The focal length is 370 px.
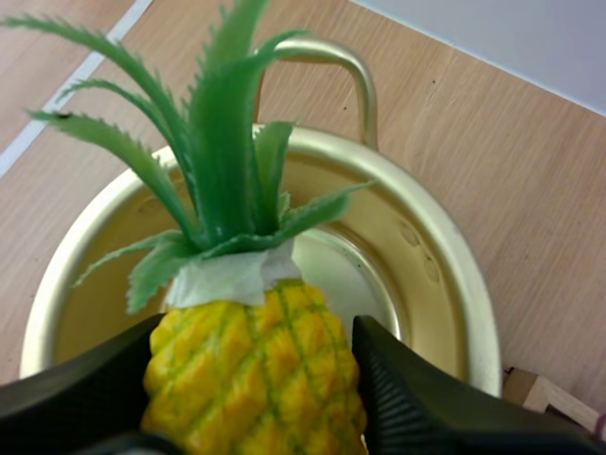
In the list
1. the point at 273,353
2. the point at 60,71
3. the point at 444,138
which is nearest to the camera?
the point at 273,353

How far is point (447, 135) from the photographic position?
8.48 inches

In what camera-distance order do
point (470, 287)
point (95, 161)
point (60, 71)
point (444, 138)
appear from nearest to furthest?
point (470, 287) < point (444, 138) < point (95, 161) < point (60, 71)

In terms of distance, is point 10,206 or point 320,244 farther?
point 10,206

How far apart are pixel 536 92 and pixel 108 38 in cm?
28.7

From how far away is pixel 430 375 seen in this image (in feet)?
0.25

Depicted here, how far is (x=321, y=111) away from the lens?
0.23 meters

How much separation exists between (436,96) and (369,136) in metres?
0.05

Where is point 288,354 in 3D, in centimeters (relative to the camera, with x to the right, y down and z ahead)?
(-0.4, 2.7, 8.1)

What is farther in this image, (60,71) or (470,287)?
(60,71)

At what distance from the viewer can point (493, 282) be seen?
0.19 metres

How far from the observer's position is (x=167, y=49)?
0.831 ft

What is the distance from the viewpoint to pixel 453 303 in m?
0.12

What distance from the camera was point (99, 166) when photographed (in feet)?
0.77

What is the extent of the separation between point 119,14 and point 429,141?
239mm

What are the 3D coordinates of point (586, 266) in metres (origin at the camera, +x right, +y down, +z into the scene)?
(0.145, 0.019, 0.188)

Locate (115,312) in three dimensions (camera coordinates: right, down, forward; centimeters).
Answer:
(-8.4, 3.6, 16.1)

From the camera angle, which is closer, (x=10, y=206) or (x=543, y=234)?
(x=543, y=234)

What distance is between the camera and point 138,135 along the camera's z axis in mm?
238

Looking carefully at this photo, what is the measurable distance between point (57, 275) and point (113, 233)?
0.03m

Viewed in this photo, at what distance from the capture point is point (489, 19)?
0.755 feet

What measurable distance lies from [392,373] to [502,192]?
16.2 cm
